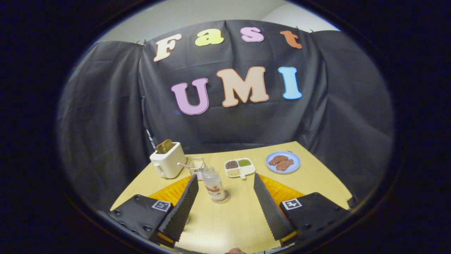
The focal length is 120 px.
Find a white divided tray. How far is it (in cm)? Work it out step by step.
Location: (239, 167)
Edge pixels: (225, 171), (254, 166)
Apparent size = √((254 − 225)² + (171 − 166)²) = 29 px
Physical size ≈ 15.8 cm
Distance from the camera = focal length × physical size ÷ apparent size = 120 × 15.8 ÷ 29 = 65.4 cm
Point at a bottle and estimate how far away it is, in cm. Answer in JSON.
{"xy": [213, 182], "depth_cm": 33.9}
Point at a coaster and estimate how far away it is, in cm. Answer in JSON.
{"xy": [225, 199], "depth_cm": 39.8}
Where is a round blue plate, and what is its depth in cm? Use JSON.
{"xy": [283, 162], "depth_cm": 57.2}
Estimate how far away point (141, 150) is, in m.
0.886
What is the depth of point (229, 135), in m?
0.920
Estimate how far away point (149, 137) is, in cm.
99.2
